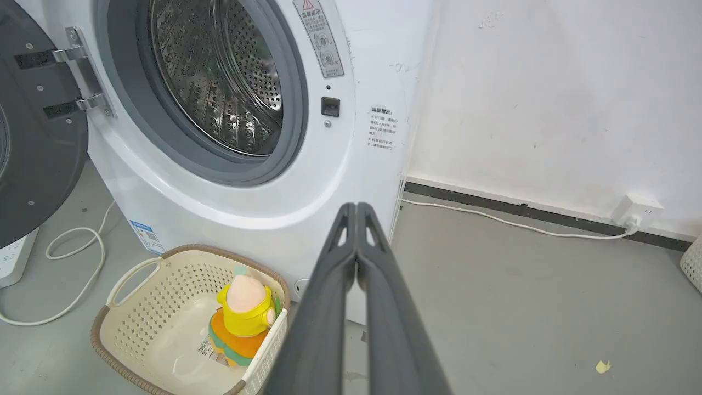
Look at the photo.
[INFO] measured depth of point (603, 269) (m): 0.72
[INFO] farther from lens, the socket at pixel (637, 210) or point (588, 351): socket at pixel (637, 210)
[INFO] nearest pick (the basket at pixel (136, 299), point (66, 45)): point (66, 45)
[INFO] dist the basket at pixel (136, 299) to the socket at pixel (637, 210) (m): 1.28
